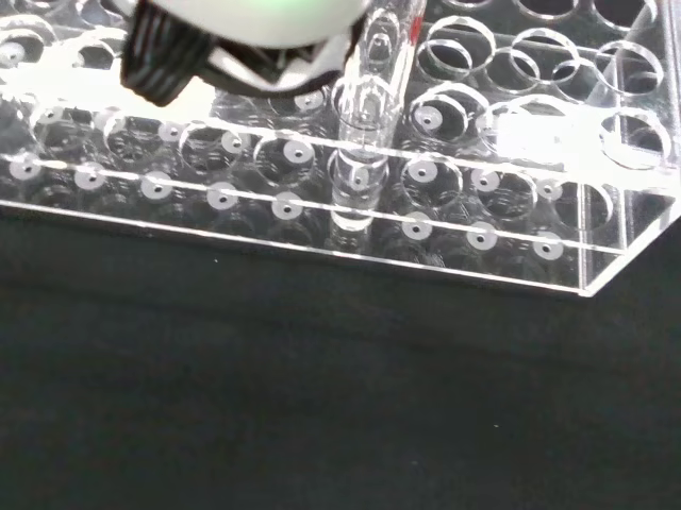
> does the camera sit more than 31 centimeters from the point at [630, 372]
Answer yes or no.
No.
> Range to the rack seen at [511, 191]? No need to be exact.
22 centimeters.
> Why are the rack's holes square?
They aren't; the holes are round.
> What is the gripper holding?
It isn't clear from this view whether the gripper is holding anything.
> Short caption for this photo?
Clear tube rack on a dark surface
